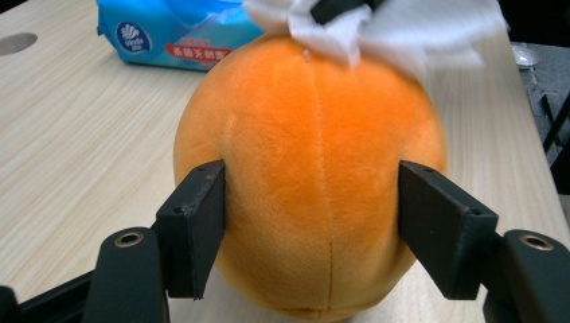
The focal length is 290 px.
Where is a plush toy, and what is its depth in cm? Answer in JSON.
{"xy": [311, 111], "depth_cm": 8.0}
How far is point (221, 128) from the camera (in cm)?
8.7
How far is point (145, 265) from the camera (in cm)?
5.4
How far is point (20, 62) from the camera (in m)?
0.30
